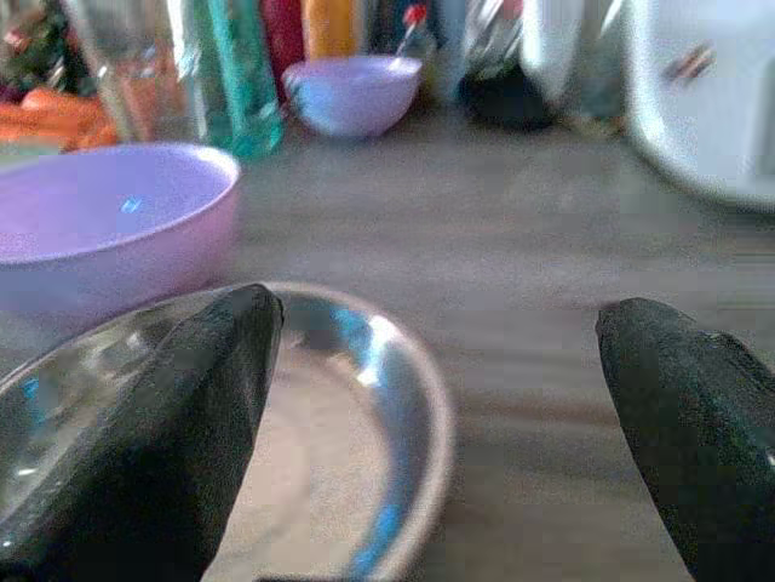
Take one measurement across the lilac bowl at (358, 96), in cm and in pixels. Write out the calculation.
Actual size ≈ 11.8 cm
Edge pixels: (290, 96), (414, 96)
Size in pixels = 414 - 290 = 124 px
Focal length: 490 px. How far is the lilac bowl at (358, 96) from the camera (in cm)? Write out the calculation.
Distance from the camera = focal length * actual size / size in pixels = 490 * 11.8 / 124 = 46.6 cm
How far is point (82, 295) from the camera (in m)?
0.19
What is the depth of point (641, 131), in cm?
34.9
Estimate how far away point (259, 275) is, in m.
0.27
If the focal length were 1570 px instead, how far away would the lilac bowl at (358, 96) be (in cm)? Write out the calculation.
Distance from the camera = focal length * actual size / size in pixels = 1570 * 11.8 / 124 = 149.4 cm
